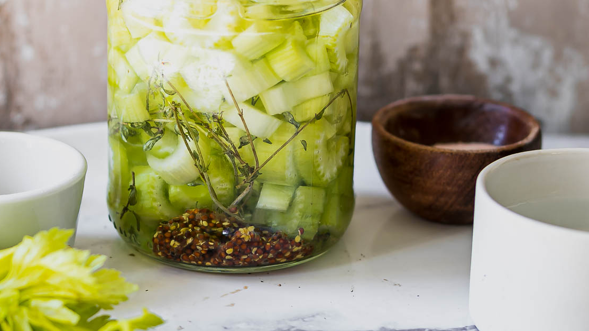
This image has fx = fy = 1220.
the wooden bowl at x=453, y=155 width (cm) = 6
camera range to the green celery chunk at x=295, y=92 (cm) = 40
viewer distance to the glass jar at x=231, y=82 (cm) = 40
